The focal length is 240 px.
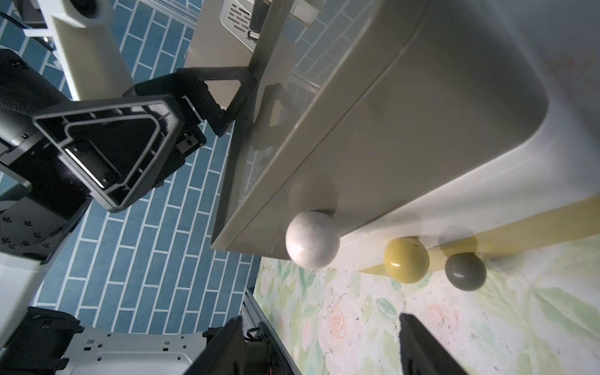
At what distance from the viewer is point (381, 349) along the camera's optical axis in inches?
11.04

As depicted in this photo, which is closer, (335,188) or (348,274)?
(335,188)

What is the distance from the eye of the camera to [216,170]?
31.02 inches

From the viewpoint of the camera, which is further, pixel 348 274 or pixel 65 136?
pixel 348 274

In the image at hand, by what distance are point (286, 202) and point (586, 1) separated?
0.293 metres

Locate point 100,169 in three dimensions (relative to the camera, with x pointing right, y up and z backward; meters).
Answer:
(-0.124, 0.010, -0.158)

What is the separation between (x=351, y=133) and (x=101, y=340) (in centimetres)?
50.4

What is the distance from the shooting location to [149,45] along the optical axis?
72.8 centimetres

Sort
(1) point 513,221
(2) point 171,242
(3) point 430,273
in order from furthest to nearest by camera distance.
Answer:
(2) point 171,242 → (3) point 430,273 → (1) point 513,221

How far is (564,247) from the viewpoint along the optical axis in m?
0.160

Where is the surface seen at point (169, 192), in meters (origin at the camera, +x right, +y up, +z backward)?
(-0.380, -0.015, -0.725)

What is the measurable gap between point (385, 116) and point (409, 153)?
1.9 centimetres

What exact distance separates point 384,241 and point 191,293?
29.13 inches

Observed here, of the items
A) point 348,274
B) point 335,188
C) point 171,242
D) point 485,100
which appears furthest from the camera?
point 171,242

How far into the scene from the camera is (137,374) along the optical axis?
39.6 cm

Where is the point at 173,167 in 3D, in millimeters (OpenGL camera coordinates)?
(-113, 17, -223)

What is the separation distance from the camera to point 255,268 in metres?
0.824

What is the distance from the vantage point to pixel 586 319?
0.143 metres

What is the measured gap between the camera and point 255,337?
59.4cm

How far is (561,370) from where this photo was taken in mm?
148

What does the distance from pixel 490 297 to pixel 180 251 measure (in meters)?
0.750

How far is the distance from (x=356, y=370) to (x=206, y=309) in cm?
59.0
